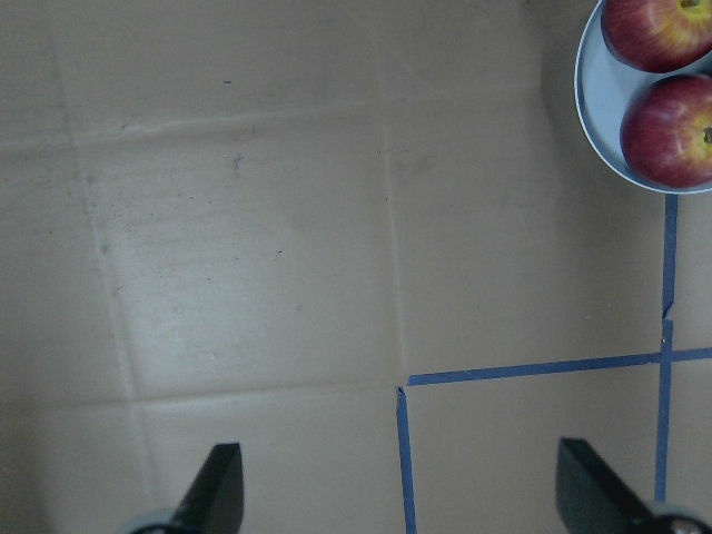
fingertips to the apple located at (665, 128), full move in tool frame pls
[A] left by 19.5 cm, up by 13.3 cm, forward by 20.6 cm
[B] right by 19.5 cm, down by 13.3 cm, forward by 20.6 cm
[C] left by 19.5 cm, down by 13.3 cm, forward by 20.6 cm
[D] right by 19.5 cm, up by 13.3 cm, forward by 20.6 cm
D
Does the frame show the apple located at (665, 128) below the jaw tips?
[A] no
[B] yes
A
